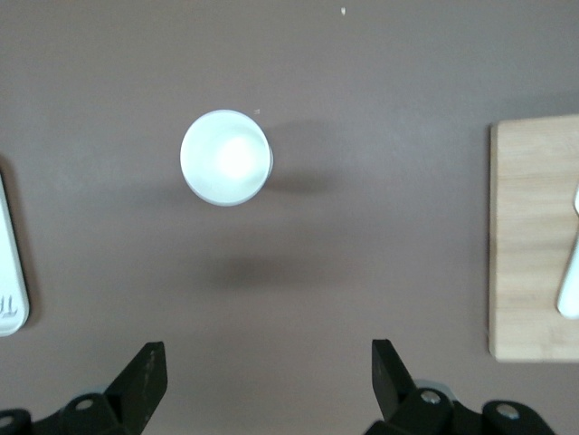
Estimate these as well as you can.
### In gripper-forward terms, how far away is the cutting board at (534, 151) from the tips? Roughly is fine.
approx. 17 centimeters

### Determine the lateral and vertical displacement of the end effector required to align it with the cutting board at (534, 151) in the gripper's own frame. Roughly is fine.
right by 24 centimeters; up by 10 centimeters

